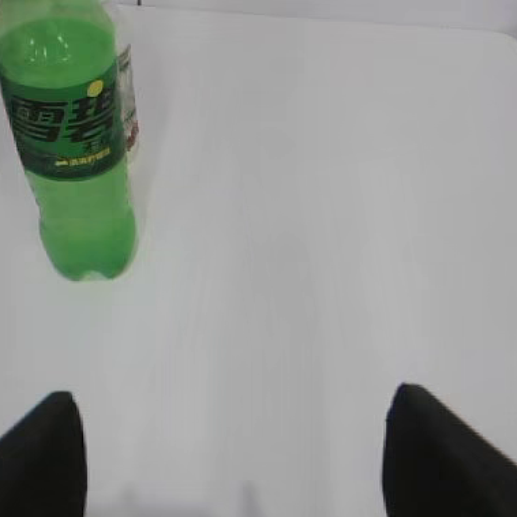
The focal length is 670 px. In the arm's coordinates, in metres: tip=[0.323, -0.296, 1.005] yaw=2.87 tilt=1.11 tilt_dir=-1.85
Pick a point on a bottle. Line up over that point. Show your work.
Bottle: at (53, 47)
Going straight down, the gripper lands: below the image
Error right in the image ≈ -0.071 m
Error up in the image ≈ 0.197 m
Image right, in the arm's axes = (cos(yaw), sin(yaw)) = (cos(2.87), sin(2.87)) = (-0.963, 0.268)
Image up, in the arm's axes = (-sin(yaw), cos(yaw)) = (-0.268, -0.963)
Move = error right × image right + error up × image up = -0.071 × (-0.963, 0.268) + 0.197 × (-0.268, -0.963) = (0.016, -0.209) m
New position = tip + move = (0.323, -0.296) + (0.016, -0.209) = (0.339, -0.505) m
Distance to move = √(0.016² + (-0.209)²) = 0.210 m
Lined up already (within 0.02 m)? 0.210 ≥ 0.02, so no
